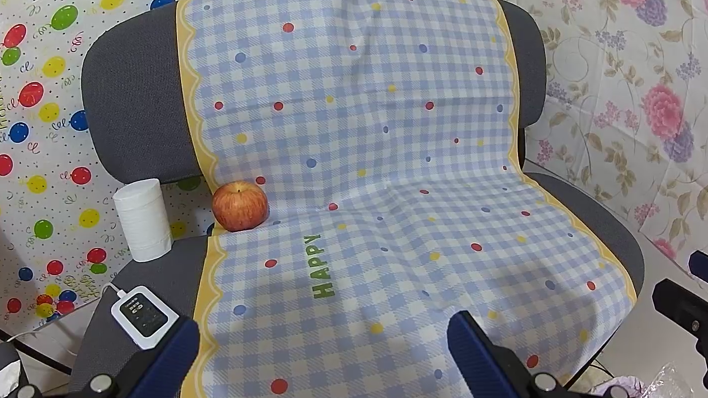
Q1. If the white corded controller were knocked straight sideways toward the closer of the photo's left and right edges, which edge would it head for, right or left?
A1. left

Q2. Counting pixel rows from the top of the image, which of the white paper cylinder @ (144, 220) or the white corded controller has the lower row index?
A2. the white paper cylinder

